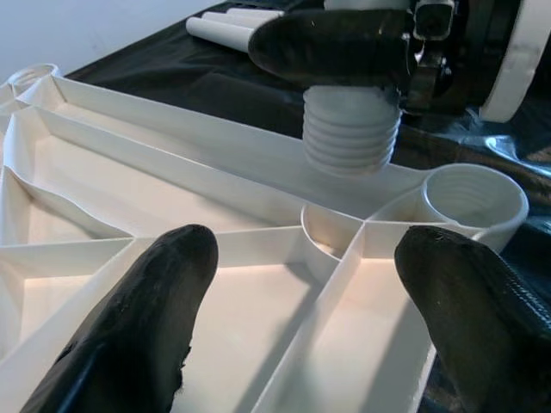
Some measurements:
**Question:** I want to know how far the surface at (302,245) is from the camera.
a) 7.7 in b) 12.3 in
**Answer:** a) 7.7 in

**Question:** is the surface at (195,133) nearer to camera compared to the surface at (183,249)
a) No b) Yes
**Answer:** a) No

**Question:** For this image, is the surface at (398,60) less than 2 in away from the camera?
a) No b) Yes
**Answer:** a) No

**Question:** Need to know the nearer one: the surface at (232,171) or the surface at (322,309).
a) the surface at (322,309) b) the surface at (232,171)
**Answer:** a) the surface at (322,309)

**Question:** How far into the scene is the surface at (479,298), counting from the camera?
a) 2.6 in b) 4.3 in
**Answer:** a) 2.6 in

